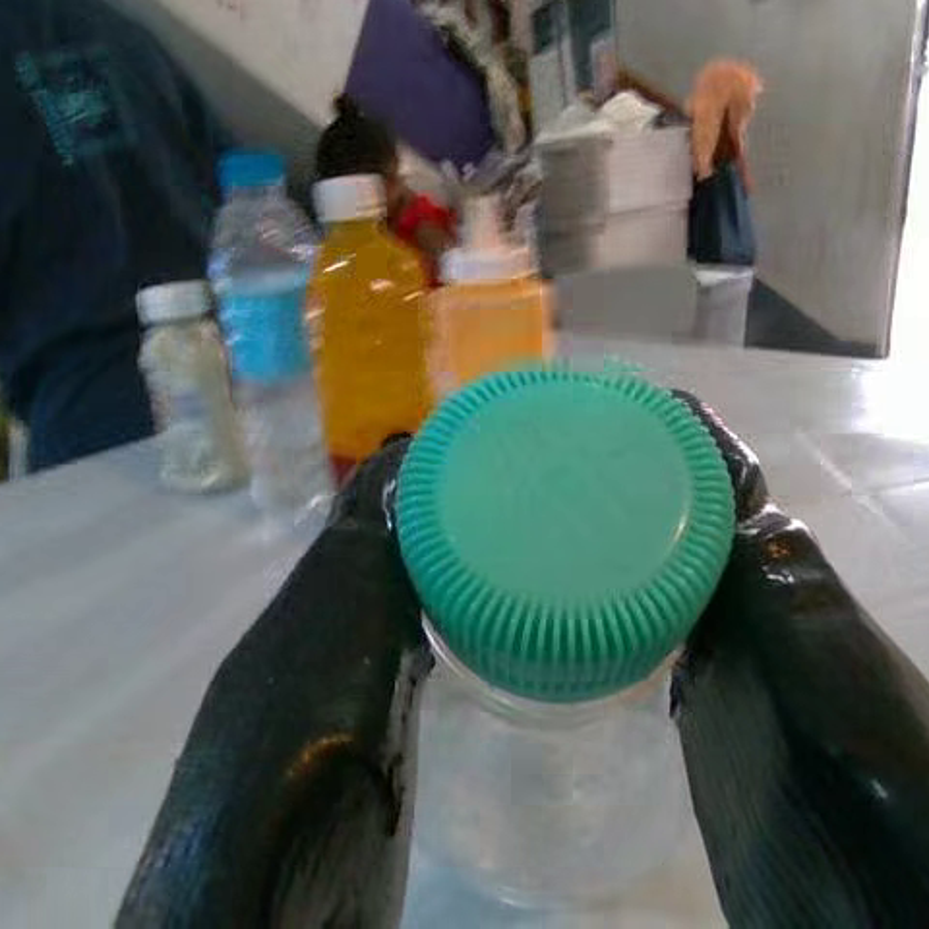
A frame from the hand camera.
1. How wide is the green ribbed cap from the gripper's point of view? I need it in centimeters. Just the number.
3.1
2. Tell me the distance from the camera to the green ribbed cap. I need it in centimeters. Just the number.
7.1
